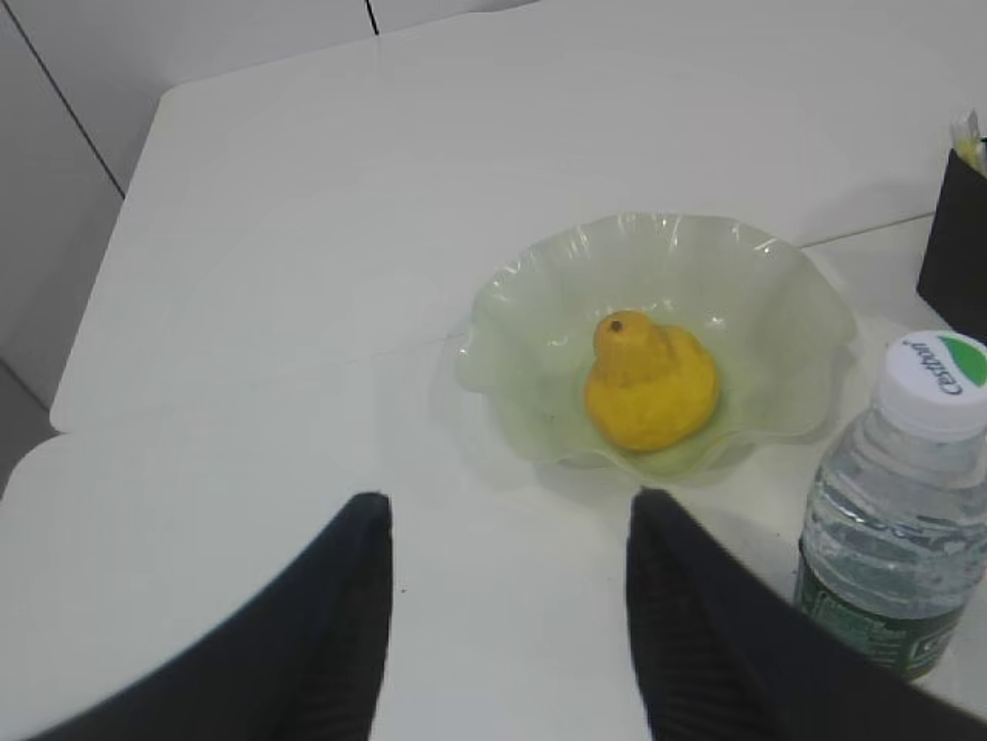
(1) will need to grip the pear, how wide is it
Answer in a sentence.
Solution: In reality, the pear is 7.0 centimeters wide.
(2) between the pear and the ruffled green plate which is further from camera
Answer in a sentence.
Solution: Depth comparison of the pear and the ruffled green plate: the farther is the ruffled green plate.
